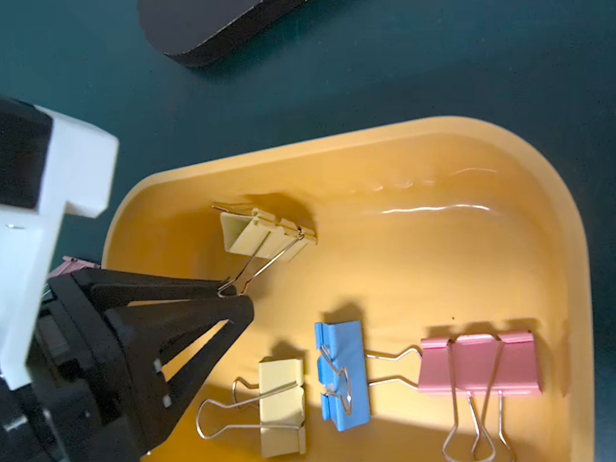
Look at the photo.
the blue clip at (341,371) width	2.7 centimetres
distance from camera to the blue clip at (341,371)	21.2 centimetres
